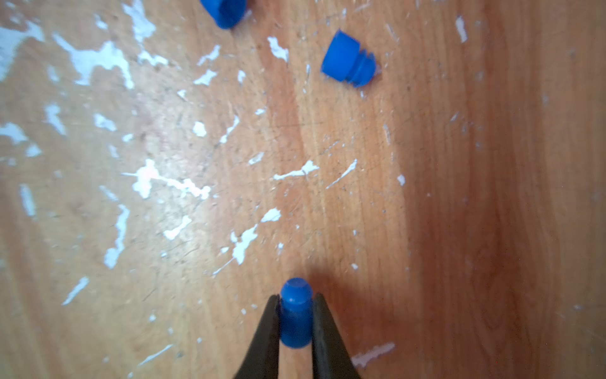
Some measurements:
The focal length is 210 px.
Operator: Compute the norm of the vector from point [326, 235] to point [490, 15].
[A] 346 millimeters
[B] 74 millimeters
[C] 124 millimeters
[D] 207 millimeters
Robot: C
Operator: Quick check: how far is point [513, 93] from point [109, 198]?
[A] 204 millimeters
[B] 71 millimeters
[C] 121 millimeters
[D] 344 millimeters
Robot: A
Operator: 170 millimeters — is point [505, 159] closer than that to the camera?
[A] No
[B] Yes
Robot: B
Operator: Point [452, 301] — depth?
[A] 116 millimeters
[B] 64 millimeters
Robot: A
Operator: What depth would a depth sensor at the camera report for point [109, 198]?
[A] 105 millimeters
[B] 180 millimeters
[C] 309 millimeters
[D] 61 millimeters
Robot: A
